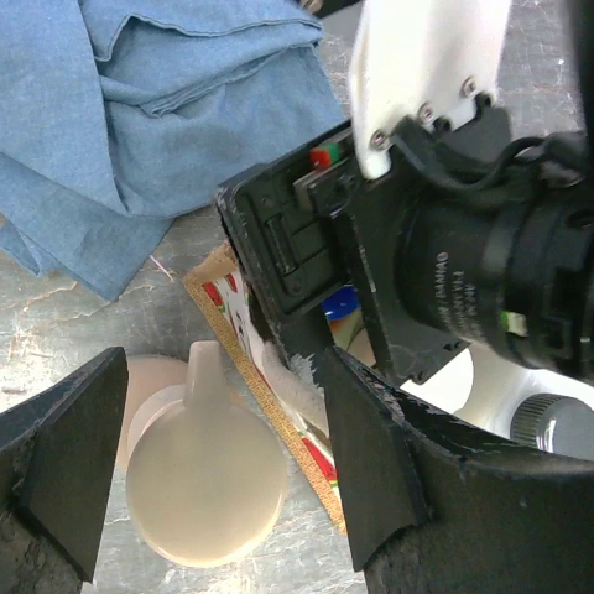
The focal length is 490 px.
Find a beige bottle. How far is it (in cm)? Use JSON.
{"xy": [207, 463], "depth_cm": 14.1}
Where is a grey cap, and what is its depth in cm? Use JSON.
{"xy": [553, 423], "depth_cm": 19.6}
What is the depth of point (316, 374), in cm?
18.2
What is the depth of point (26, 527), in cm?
7.6
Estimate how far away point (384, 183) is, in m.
0.142
